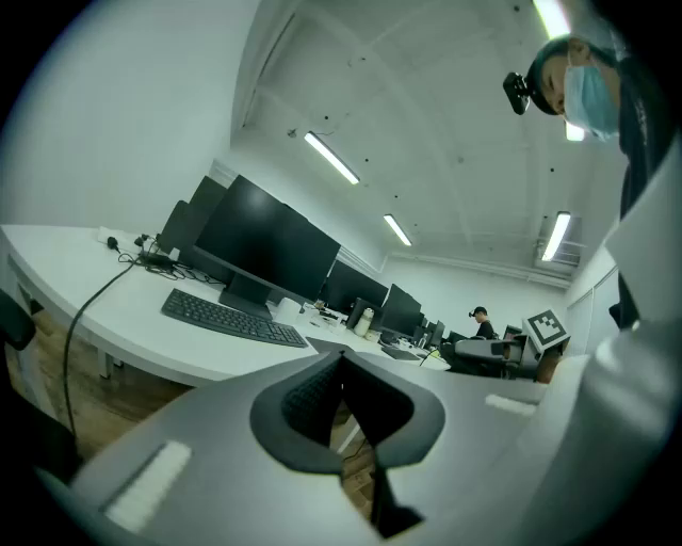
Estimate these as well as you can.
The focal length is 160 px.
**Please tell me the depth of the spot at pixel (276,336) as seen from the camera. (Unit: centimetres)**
43.7

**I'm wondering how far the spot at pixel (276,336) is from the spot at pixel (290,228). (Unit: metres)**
0.412

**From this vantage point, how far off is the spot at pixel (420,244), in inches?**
186.9

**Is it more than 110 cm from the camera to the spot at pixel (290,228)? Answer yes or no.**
no

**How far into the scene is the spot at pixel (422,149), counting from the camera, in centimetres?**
213.2

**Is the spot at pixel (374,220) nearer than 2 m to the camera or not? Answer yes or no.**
no

